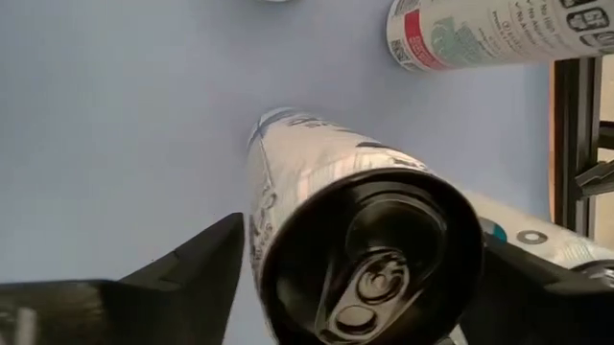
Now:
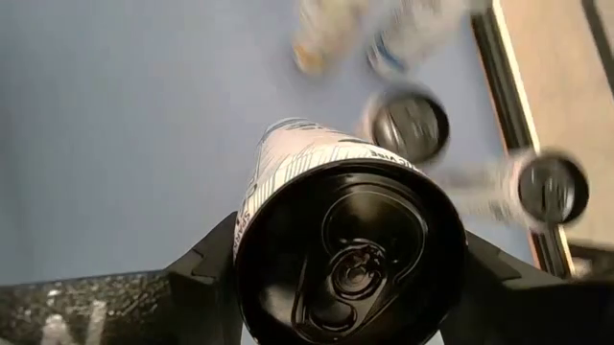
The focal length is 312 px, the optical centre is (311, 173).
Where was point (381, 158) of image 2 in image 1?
moved
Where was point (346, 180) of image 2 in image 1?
moved
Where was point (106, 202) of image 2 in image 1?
out of view
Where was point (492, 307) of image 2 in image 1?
on the gripper
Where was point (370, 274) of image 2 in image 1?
moved
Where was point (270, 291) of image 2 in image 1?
moved
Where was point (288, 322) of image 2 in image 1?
moved
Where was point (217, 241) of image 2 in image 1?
on the gripper
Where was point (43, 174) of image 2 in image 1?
out of view
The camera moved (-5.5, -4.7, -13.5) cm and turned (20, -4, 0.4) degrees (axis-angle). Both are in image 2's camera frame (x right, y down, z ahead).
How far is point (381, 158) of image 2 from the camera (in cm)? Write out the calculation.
In image 1: it moved, so can't triangulate
Depth ≈ 7.1 cm
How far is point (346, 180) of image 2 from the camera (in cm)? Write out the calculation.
In image 1: it moved, so can't triangulate
Depth ≈ 7.0 cm
